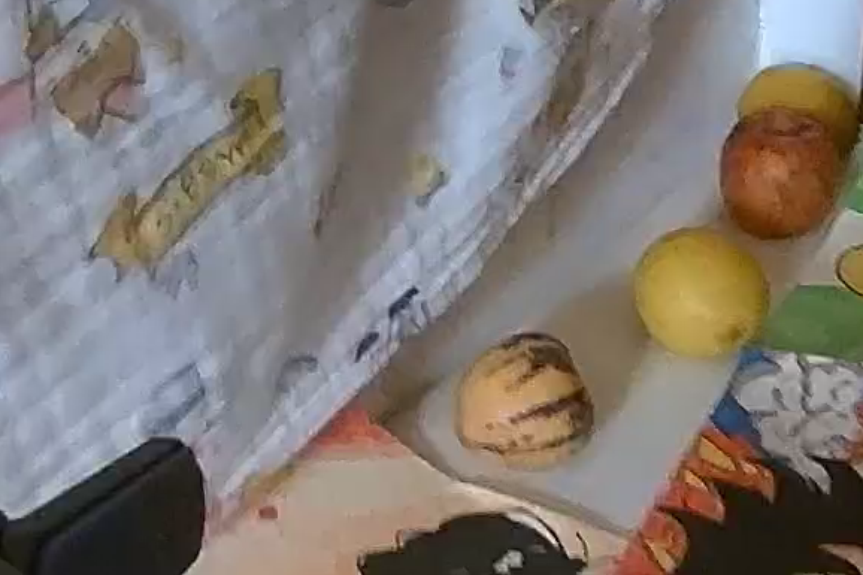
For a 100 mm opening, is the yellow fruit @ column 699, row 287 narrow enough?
Yes
